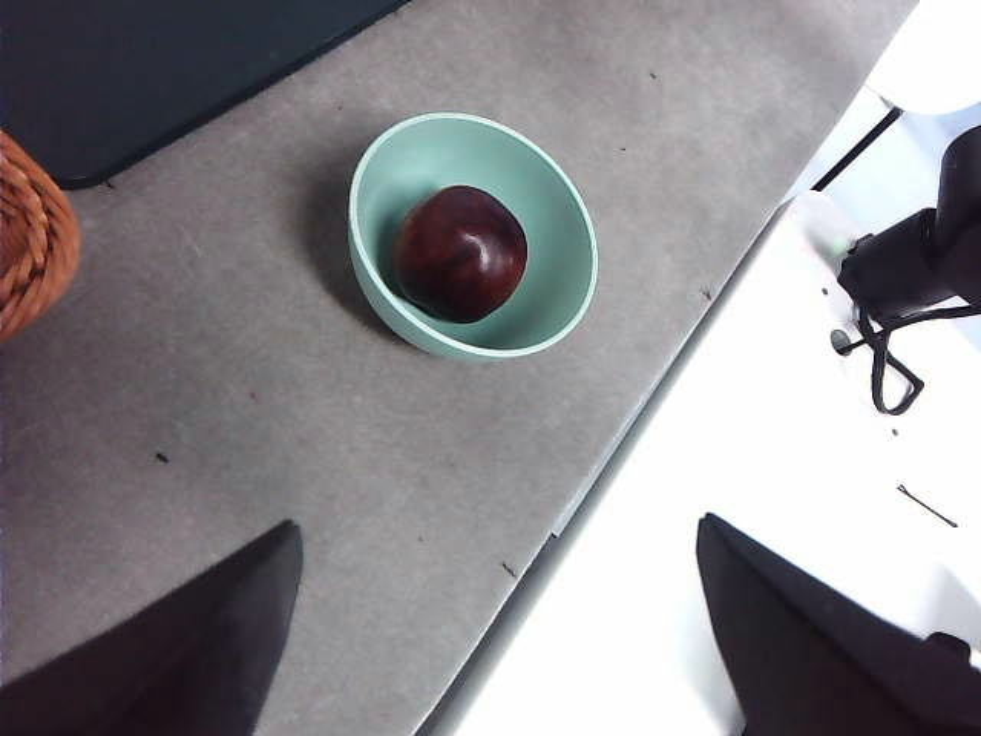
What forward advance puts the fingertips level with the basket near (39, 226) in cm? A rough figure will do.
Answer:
13 cm
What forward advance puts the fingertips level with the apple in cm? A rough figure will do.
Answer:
20 cm
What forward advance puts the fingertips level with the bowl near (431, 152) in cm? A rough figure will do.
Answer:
25 cm
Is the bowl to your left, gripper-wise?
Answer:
yes
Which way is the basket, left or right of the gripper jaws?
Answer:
left
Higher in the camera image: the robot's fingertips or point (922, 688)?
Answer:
the robot's fingertips
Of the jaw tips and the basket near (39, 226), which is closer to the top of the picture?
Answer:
the basket near (39, 226)
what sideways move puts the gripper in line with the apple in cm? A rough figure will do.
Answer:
left 2 cm
